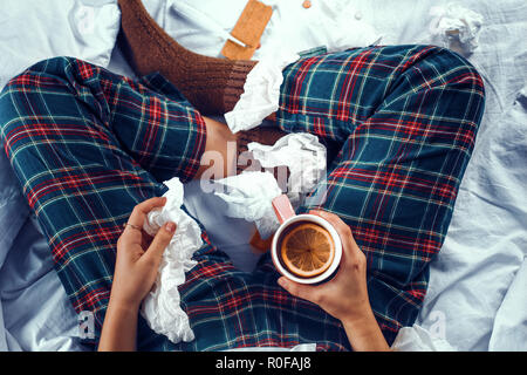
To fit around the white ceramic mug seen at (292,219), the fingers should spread 3 inches.
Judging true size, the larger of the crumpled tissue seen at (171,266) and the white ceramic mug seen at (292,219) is the crumpled tissue.
